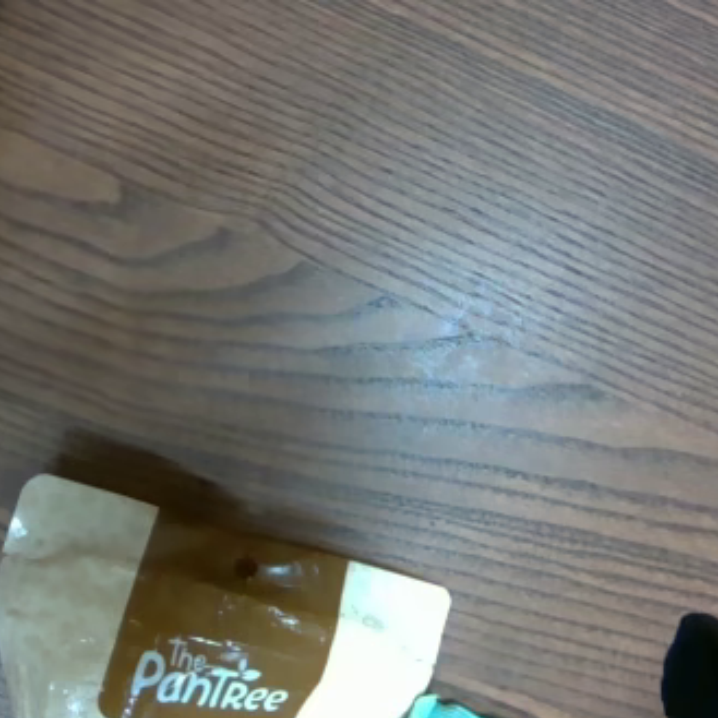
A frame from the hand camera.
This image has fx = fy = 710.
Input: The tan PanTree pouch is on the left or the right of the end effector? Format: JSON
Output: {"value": "left"}
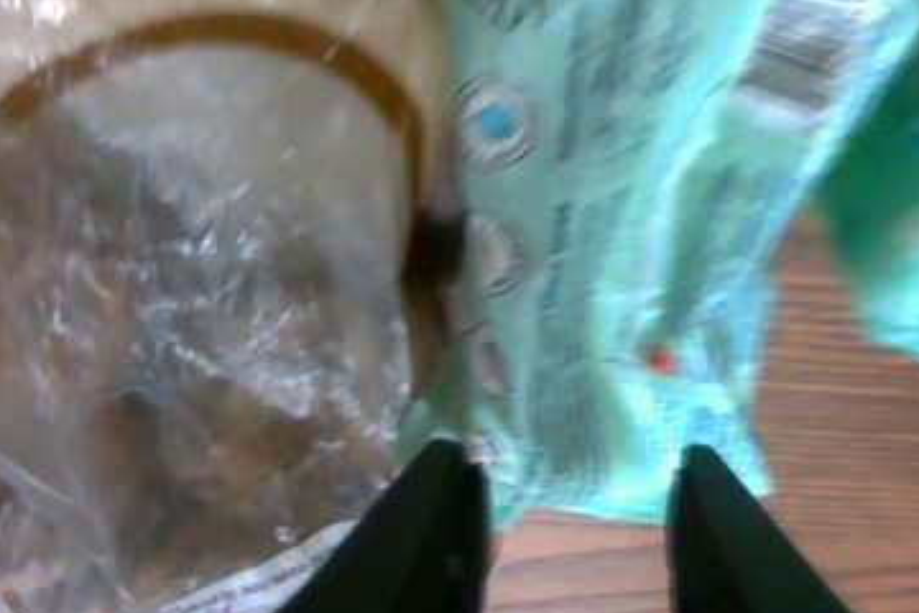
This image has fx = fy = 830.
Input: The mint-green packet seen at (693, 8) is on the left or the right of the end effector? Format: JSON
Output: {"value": "right"}
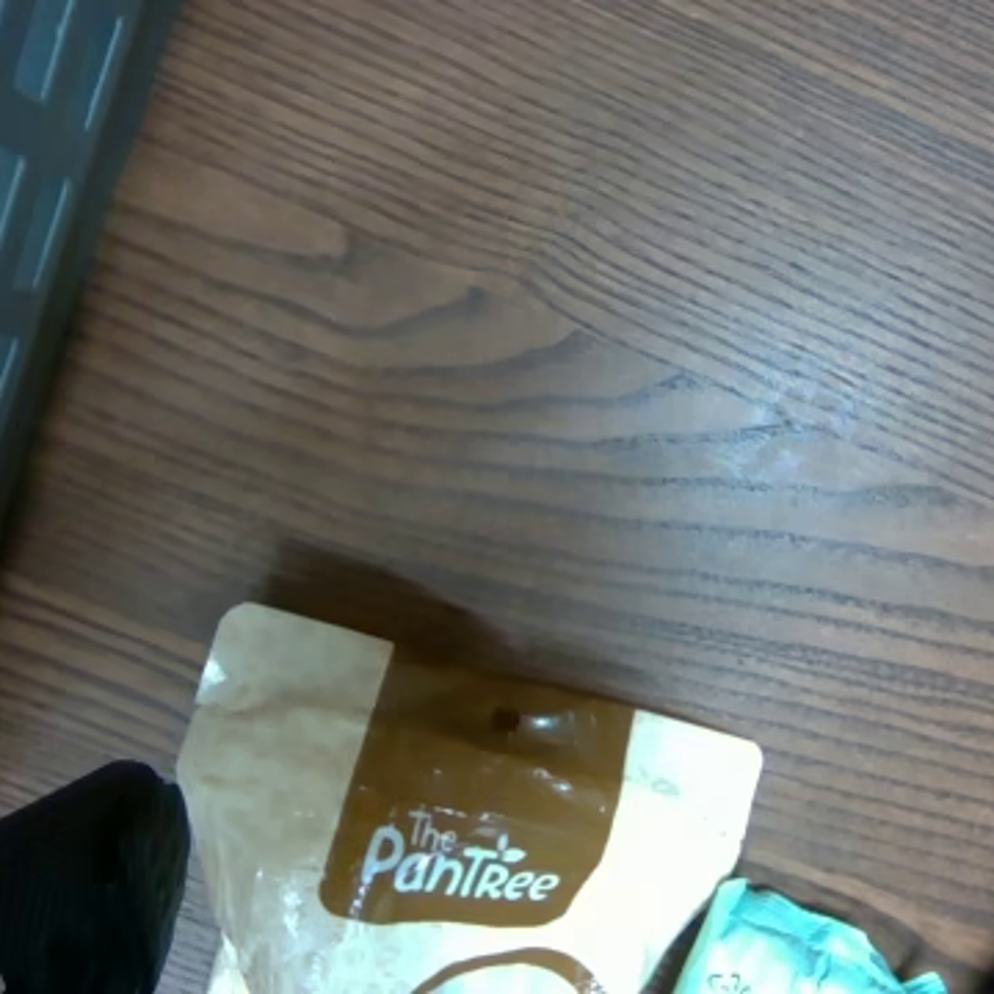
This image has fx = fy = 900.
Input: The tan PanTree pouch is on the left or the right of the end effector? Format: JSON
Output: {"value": "left"}
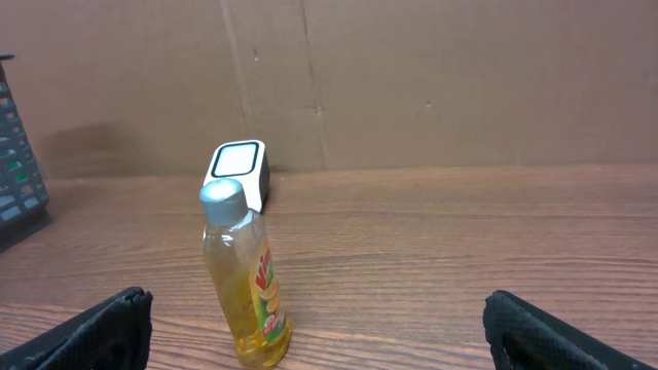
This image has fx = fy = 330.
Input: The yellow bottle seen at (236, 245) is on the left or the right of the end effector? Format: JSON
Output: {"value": "left"}
